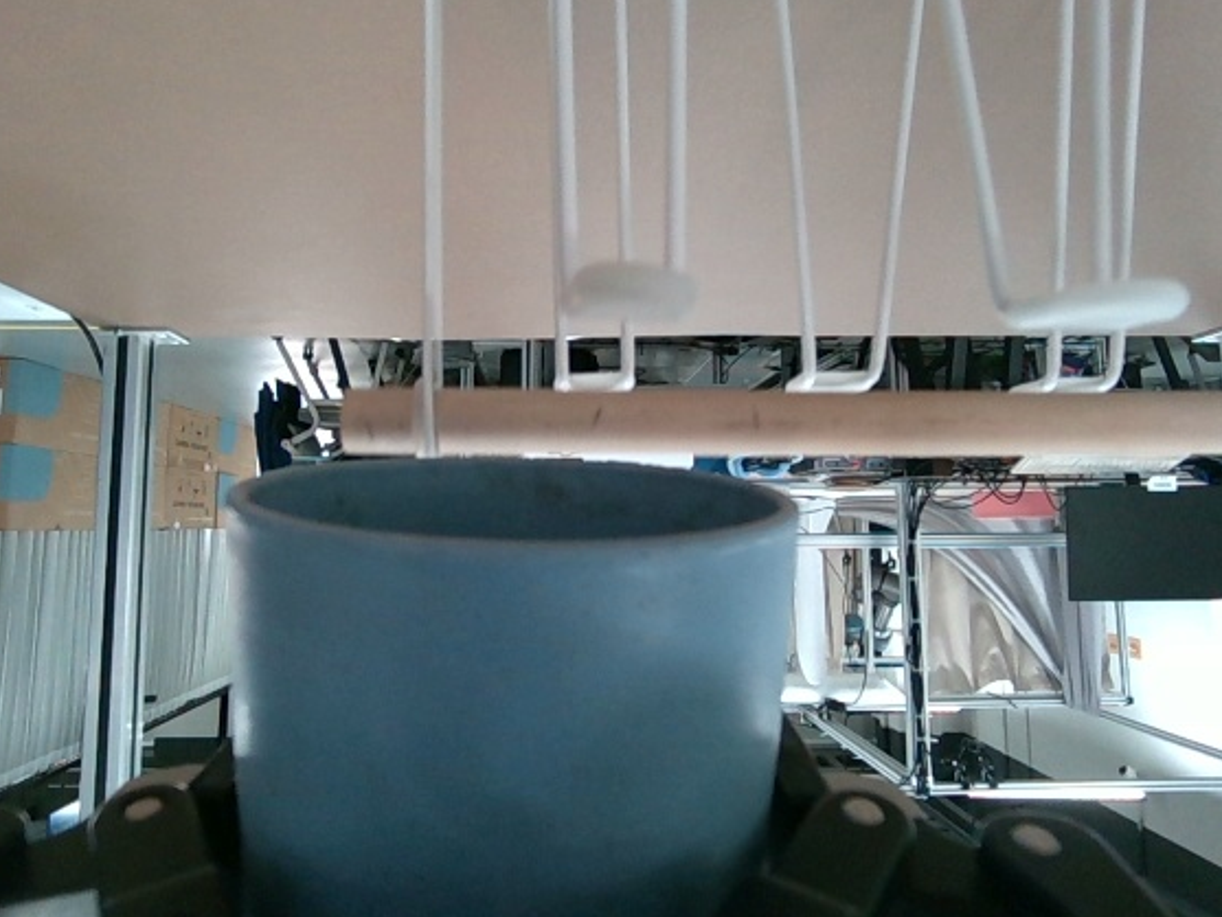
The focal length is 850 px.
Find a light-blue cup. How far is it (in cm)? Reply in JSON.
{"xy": [512, 661], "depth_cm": 9.0}
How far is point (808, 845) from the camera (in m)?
0.10
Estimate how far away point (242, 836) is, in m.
0.11
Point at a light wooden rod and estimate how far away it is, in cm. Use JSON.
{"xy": [477, 420], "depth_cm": 16.7}
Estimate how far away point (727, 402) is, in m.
0.17
